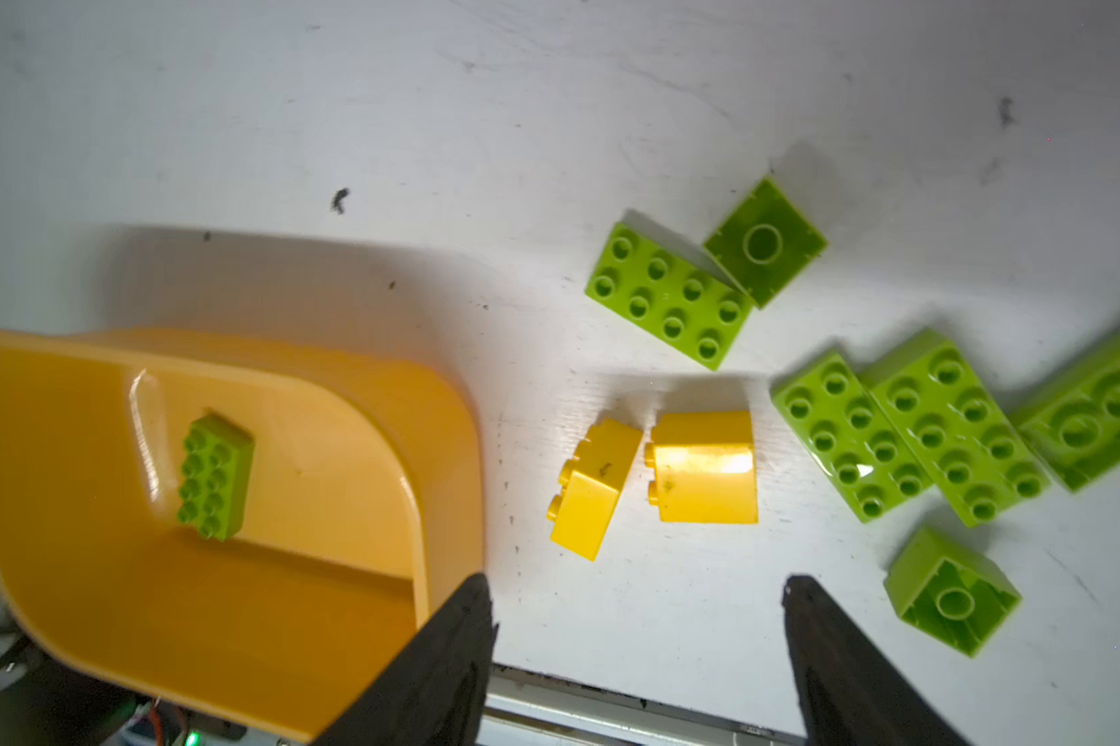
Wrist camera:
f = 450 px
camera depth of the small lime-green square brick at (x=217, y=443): 245mm
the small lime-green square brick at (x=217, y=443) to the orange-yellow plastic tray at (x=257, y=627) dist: 93mm
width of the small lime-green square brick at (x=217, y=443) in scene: 35mm
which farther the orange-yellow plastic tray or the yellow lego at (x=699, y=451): the orange-yellow plastic tray
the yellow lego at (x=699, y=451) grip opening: 38mm
